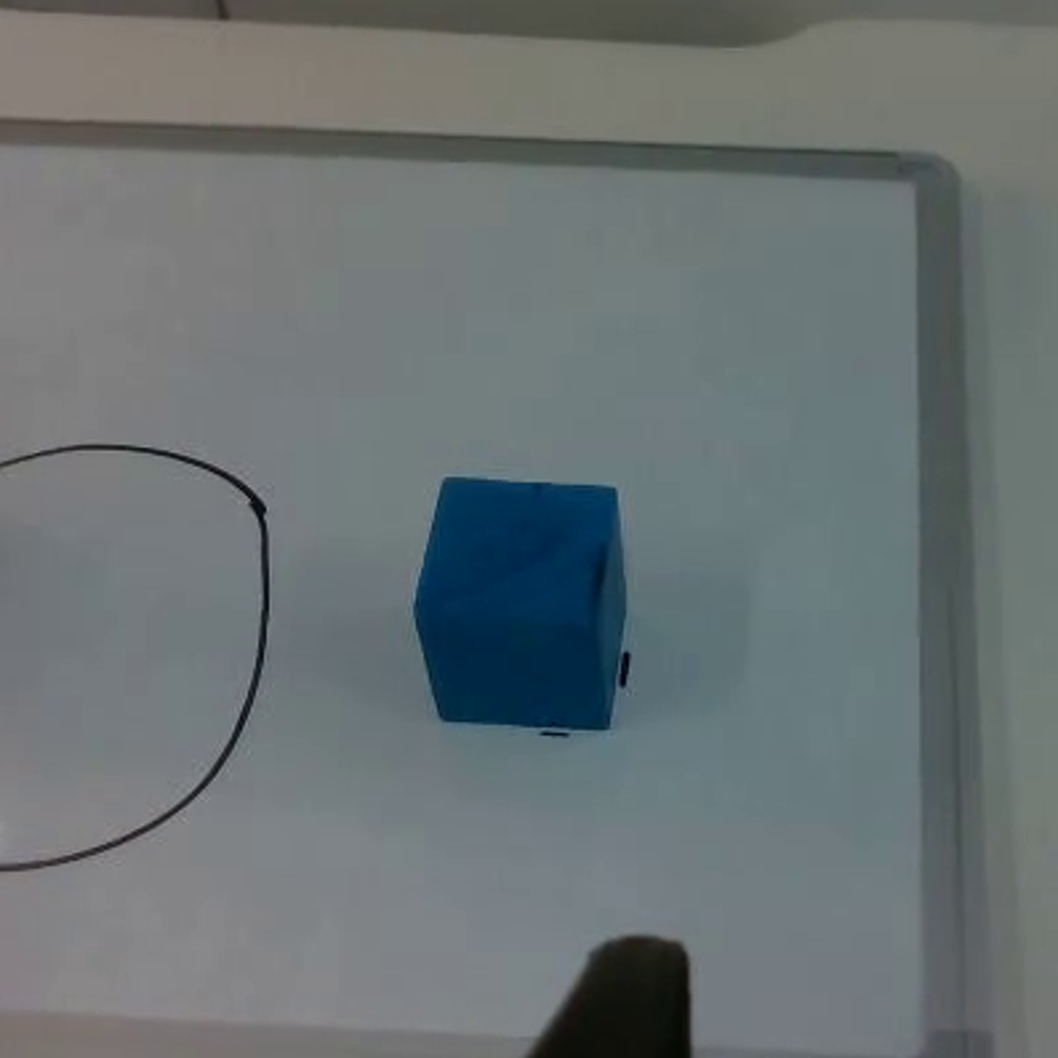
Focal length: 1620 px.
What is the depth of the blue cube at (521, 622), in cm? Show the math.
Actual size ≈ 6.8 cm
Edge pixels: (516, 726), (529, 484)
Size in pixels = √((529 − 516)² + (726 − 484)²) = 242 px
Distance from the camera = focal length × actual size / size in pixels = 1620 × 6.8 / 242 = 45.5 cm
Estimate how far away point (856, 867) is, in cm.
43.4
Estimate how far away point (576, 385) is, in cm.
55.6
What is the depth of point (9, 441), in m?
0.535
